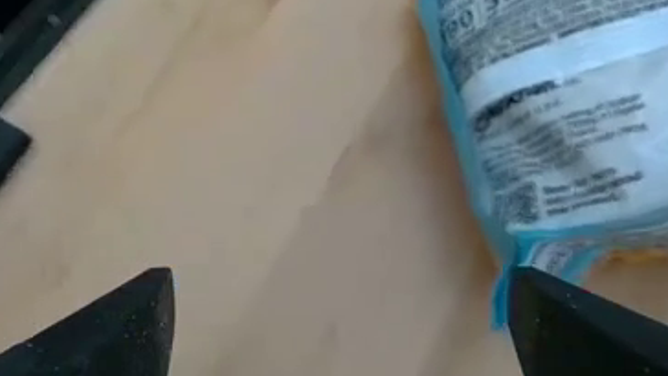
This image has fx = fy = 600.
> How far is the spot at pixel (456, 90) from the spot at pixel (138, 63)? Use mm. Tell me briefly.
It comes to 100 mm.
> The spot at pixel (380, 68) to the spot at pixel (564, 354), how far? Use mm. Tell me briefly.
Estimated: 115 mm.
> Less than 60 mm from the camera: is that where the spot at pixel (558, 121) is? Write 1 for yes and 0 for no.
0
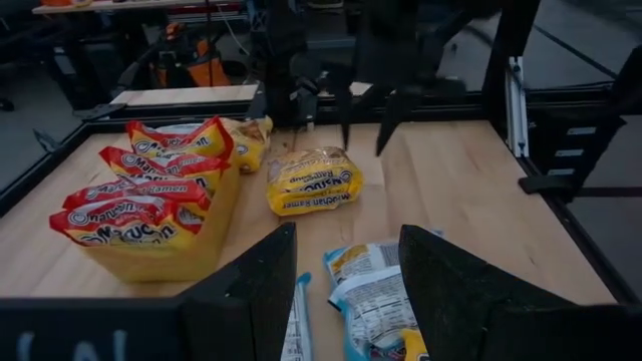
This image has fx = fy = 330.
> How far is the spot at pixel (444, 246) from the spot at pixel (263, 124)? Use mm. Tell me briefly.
It comes to 460 mm.
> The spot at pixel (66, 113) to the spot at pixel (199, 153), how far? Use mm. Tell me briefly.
Estimated: 3003 mm.
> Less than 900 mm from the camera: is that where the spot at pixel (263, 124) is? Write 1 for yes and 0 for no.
1
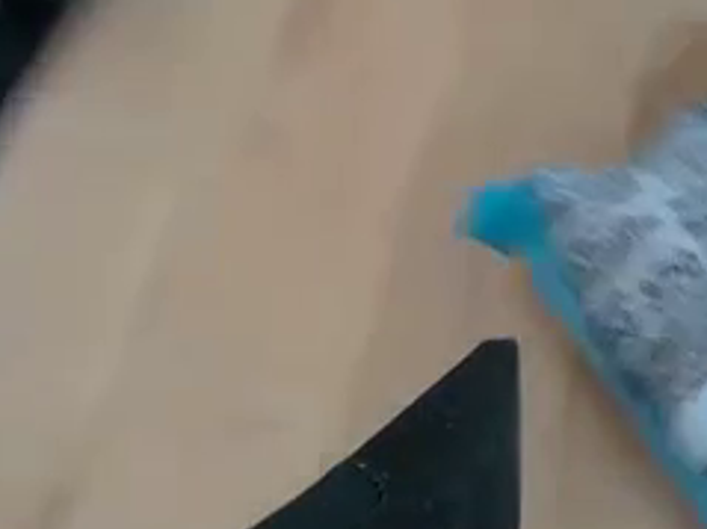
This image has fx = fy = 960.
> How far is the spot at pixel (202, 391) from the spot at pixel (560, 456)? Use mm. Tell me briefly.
It comes to 77 mm.
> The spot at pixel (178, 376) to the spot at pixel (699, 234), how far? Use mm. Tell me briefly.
Estimated: 115 mm.
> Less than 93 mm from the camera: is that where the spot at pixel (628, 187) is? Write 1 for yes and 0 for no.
0
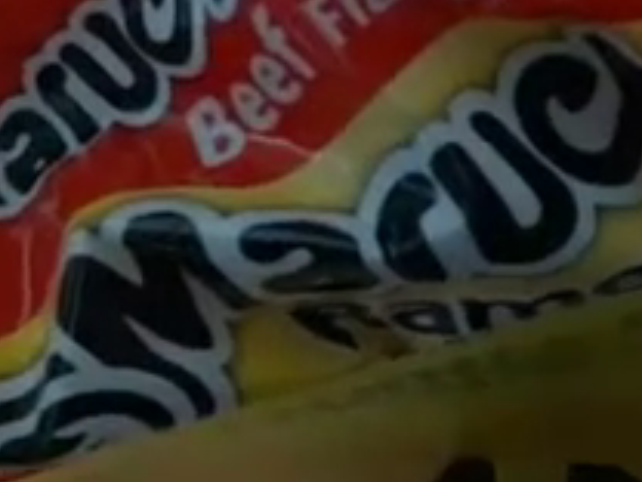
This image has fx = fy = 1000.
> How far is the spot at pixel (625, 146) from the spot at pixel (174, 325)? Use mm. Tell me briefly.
It comes to 41 mm.
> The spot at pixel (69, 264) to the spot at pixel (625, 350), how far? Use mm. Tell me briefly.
Estimated: 49 mm.
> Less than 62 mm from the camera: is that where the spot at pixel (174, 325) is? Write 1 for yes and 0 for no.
0
